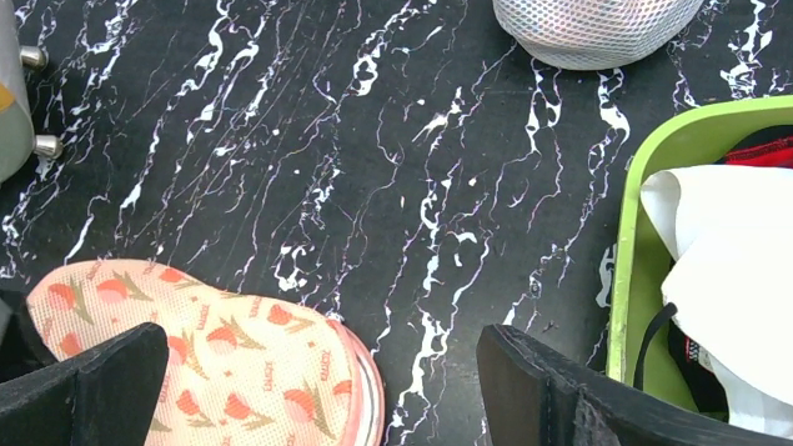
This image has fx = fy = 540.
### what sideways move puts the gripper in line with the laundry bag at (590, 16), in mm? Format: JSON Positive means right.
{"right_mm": 187}

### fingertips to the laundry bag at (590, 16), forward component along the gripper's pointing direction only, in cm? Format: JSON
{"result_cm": 30.5}

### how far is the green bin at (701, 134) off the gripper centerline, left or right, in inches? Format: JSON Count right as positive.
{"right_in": 9.2}

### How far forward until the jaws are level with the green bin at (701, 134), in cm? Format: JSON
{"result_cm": 19.8}

